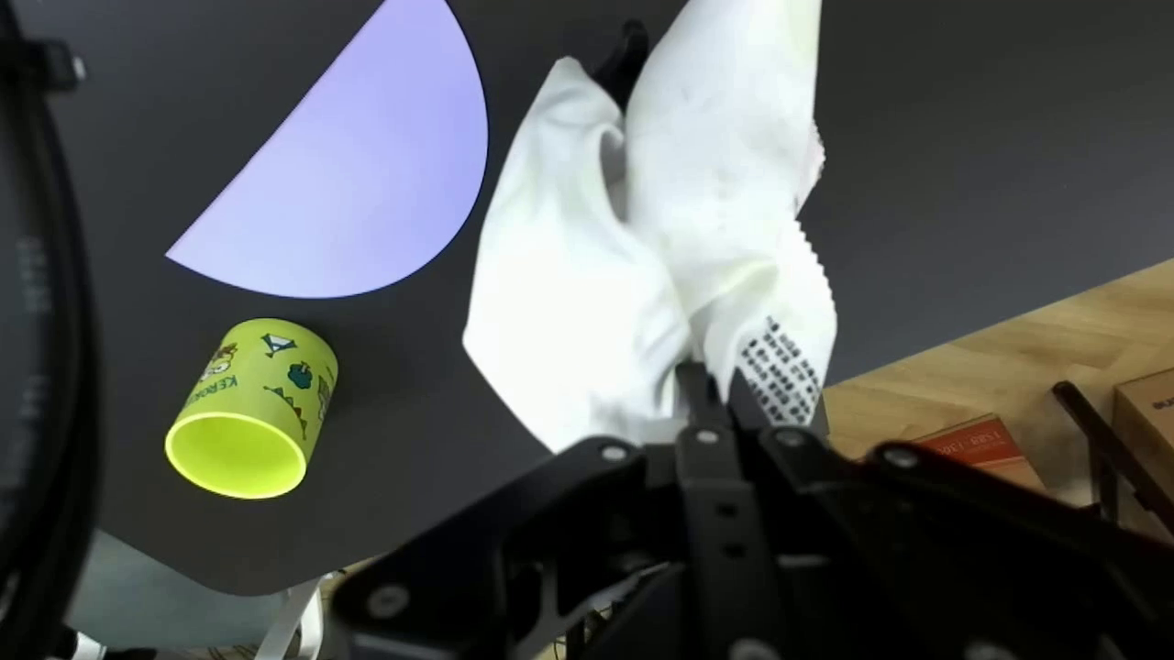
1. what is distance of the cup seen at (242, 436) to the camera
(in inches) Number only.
18.9
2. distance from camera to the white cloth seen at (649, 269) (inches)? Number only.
6.4
